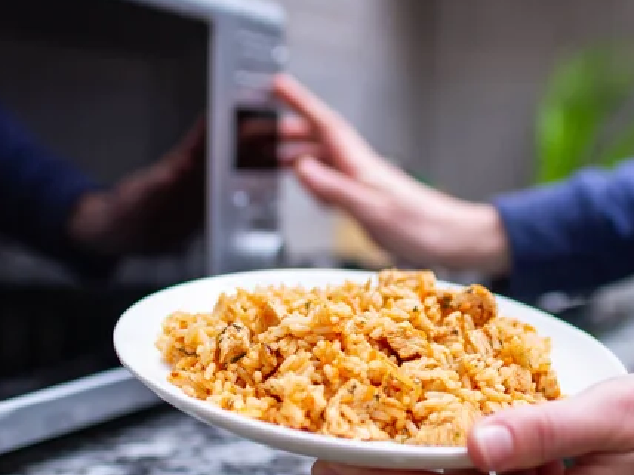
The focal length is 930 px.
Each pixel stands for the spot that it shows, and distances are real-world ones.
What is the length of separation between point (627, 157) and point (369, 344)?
177cm

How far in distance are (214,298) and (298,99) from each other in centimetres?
50

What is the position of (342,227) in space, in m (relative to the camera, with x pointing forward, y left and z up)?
(1.64, -0.05, 0.02)

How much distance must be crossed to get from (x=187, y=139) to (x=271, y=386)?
42cm

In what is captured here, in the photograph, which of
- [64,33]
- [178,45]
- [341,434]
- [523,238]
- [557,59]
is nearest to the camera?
[341,434]

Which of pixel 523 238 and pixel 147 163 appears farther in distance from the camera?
pixel 523 238

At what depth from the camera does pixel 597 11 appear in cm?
238

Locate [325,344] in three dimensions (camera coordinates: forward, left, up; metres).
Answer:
(0.52, 0.00, -0.06)

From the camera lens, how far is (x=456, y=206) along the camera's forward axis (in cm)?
117

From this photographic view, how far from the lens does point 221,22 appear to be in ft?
2.93

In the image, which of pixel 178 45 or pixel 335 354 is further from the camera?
pixel 178 45

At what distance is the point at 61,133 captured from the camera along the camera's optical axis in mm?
726

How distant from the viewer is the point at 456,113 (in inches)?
97.9

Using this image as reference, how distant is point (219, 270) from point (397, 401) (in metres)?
0.44

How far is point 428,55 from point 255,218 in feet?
5.26

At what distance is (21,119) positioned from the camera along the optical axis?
687 millimetres

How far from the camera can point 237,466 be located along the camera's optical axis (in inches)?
29.9

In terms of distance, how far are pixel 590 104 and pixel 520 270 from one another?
117cm

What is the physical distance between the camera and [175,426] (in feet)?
2.82

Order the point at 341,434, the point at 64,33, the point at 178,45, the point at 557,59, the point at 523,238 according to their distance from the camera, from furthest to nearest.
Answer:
the point at 557,59 > the point at 523,238 > the point at 178,45 > the point at 64,33 > the point at 341,434

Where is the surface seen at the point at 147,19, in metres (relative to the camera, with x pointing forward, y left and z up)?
(0.81, 0.15, 0.19)

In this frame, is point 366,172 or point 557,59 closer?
point 366,172

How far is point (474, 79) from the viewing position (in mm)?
2465
